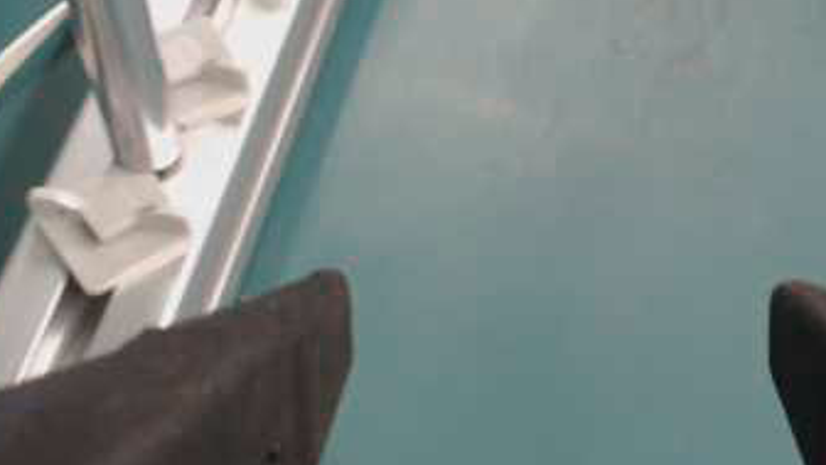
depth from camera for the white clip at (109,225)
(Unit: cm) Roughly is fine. 25
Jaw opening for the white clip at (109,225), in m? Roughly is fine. 0.02
